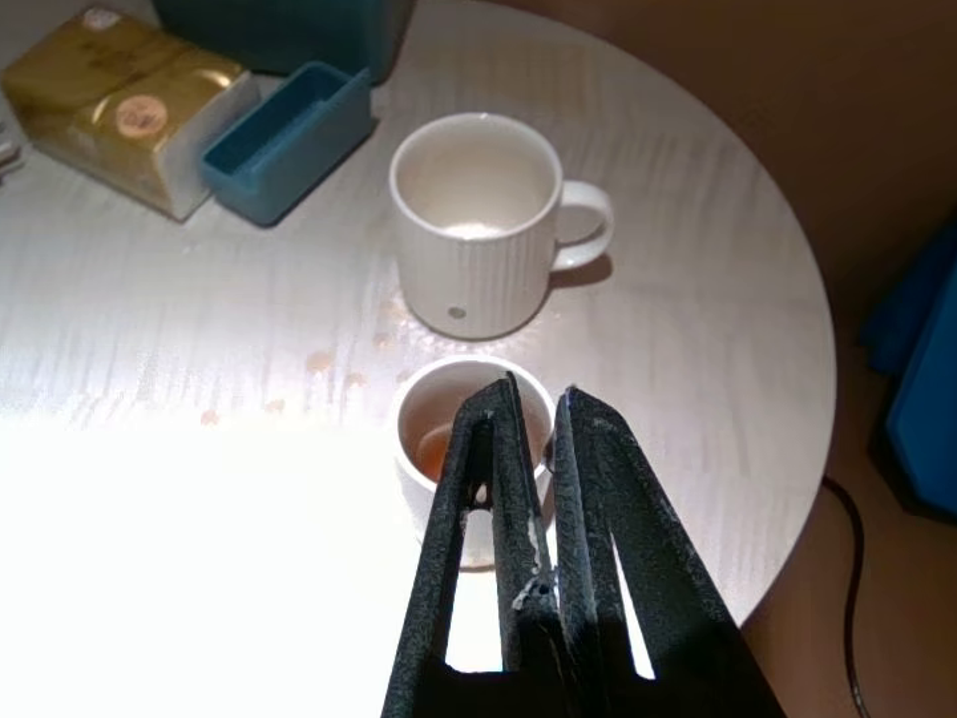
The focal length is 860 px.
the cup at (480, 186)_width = 0.12 meters
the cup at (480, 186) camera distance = 0.51 meters
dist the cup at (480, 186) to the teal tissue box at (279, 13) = 0.21 meters
